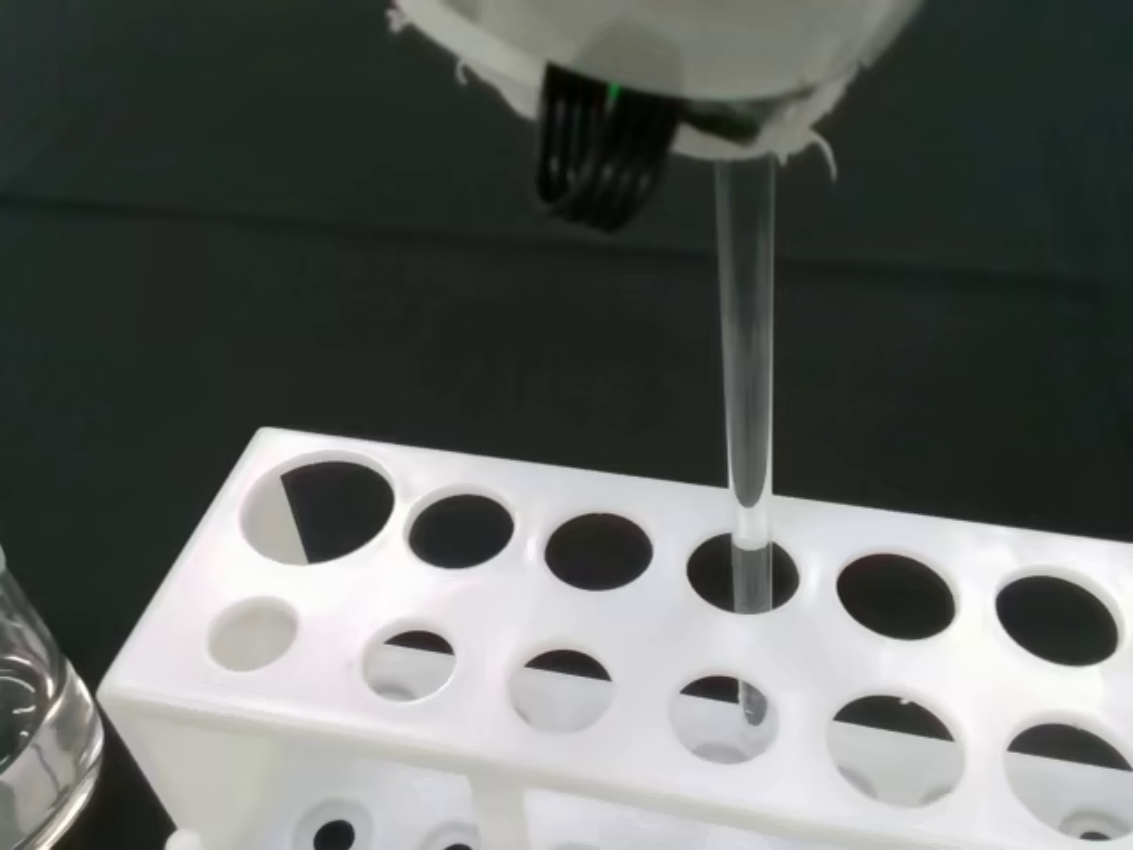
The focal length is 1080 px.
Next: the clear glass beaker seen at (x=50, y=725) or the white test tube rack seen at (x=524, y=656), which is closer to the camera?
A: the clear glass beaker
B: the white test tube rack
B
